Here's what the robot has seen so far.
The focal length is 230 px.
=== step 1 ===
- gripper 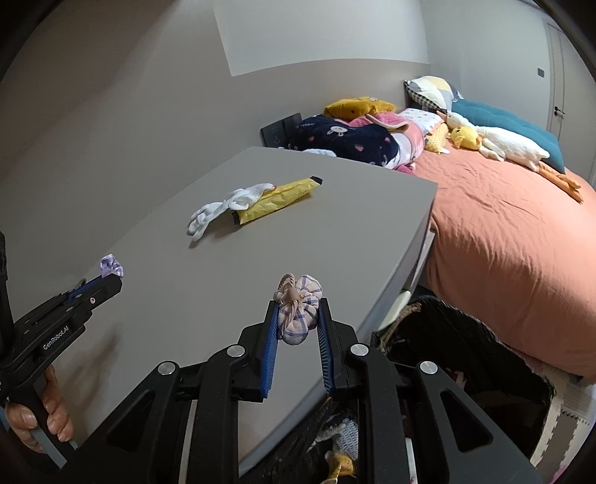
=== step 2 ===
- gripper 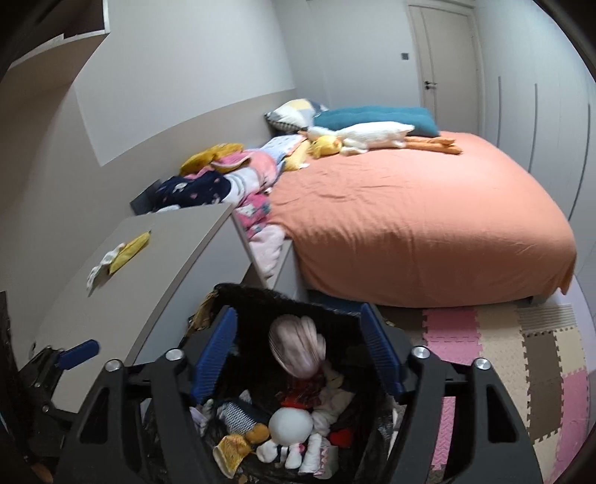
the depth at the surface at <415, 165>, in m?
about 1.095 m
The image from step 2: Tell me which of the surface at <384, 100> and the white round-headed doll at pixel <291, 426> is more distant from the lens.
the surface at <384, 100>
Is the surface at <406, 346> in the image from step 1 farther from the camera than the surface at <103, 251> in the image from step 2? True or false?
false
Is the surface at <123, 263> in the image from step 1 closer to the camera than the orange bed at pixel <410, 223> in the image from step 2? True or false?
true
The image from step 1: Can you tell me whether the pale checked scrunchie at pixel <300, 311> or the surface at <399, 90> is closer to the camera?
the pale checked scrunchie at pixel <300, 311>
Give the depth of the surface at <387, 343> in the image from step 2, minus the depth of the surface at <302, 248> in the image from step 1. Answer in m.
-0.203 m
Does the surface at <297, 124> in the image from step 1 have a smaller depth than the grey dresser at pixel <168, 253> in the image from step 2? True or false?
false
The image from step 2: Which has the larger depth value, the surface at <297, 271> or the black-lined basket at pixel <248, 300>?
the surface at <297, 271>
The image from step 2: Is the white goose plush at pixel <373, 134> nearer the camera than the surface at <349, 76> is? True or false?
true
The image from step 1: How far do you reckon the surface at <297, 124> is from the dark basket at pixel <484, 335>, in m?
about 0.751 m
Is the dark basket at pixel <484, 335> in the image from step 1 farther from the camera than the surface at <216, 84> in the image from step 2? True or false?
false
